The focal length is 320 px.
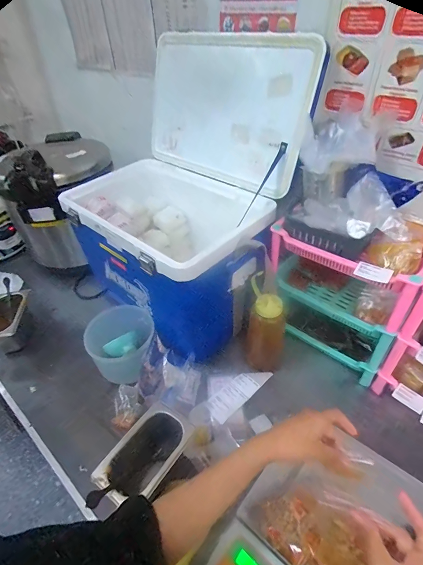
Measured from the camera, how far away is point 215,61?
2.153 feet

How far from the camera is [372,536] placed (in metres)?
0.345

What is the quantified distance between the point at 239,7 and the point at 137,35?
0.296 metres

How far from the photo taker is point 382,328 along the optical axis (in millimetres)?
635

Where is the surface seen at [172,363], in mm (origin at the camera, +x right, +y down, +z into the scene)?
(-93, 195, 764)

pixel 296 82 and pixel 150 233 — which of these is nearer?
pixel 296 82

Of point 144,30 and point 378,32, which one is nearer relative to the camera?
point 378,32

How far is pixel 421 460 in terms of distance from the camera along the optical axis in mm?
673

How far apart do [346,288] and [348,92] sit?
0.405 m

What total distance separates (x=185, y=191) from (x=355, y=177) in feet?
1.463

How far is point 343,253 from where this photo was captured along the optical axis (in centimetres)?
61.0

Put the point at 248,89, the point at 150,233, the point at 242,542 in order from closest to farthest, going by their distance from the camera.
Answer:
the point at 242,542 → the point at 248,89 → the point at 150,233

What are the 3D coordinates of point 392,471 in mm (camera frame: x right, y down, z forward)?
(362, 376, 634)

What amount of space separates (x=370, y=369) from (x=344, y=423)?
305mm

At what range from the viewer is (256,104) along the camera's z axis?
0.660m

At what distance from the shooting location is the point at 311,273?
30.39 inches

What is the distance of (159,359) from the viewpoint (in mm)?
745

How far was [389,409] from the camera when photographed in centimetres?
71.9

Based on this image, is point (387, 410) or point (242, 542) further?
point (387, 410)

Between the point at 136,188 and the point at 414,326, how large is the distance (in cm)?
75.8

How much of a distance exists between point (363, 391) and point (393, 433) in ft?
0.331

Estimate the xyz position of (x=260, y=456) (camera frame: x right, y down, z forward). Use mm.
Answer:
(62, 220, 403)

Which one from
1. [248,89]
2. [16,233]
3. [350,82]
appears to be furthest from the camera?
[16,233]
